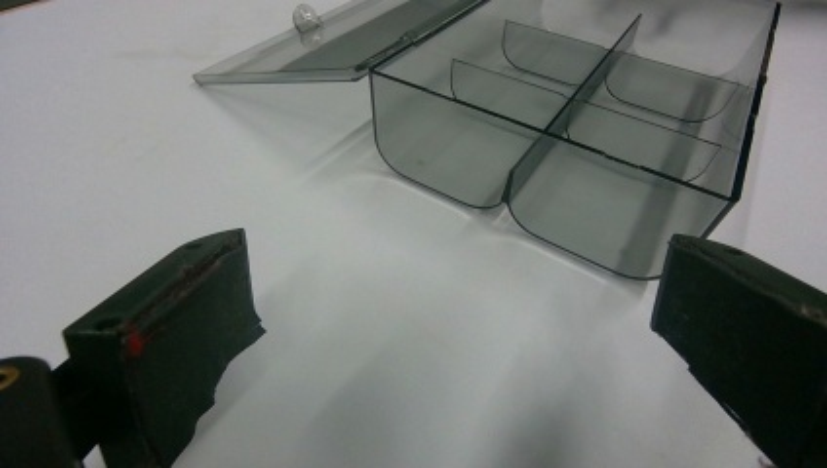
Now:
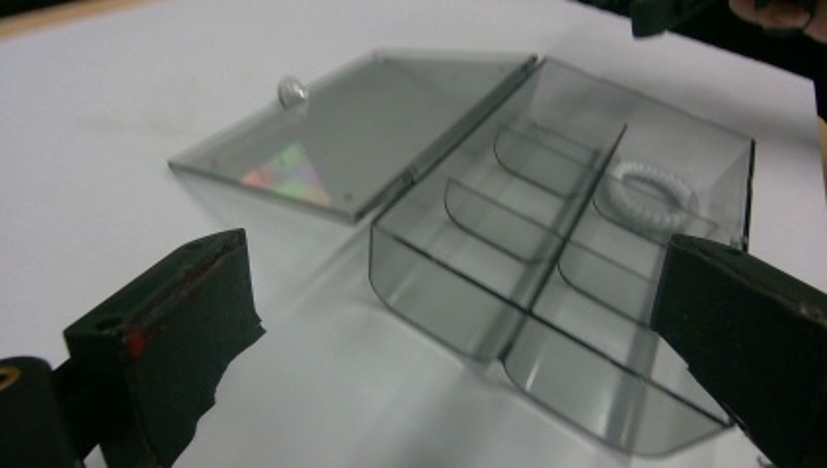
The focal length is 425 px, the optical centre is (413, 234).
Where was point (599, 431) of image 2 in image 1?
[613, 263]
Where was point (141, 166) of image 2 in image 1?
[169, 81]
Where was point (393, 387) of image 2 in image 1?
[400, 234]
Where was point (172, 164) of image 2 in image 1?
[197, 78]
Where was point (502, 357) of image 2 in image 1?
[506, 198]
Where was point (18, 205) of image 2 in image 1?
[63, 112]
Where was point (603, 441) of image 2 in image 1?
[617, 273]
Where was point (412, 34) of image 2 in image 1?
out of view
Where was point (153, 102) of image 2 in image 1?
[179, 35]
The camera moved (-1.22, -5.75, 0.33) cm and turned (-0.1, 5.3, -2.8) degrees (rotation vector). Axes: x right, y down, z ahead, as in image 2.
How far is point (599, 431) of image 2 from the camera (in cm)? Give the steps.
Same point in image 1: (613, 263)
Lens distortion: small
Without the rotation = (613, 263) rotated by (0.1, -5.3, 2.8) degrees = (565, 270)
Disparity in y = 270 − 431 = -161 px
Pixels from centre = 270 − 234 = 36 px
Depth = (focal length × move down − pixels from centre × move ahead) / disparity = (425 × (-5.75) − 36 × 0.33) / (-161) = (-2443.75 − 11.88) / (-161) = -2455.63 / (-161) = 15.3 cm
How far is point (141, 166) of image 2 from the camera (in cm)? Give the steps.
Same point in image 1: (169, 81)
Lens distortion: small
Without the rotation = (169, 81) rotated by (0.1, -5.3, 2.8) degrees = (122, 58)
Disparity in y = 58 − 166 = -108 px
Pixels from centre = 58 − 234 = -176 px
Depth = (focal length × move down − pixels from centre × move ahead) / disparity = (425 × (-5.75) − (-176) × 0.33) / (-108) = (-2443.75 − (-58.08)) / (-108) = -2385.67 / (-108) = 22.1 cm
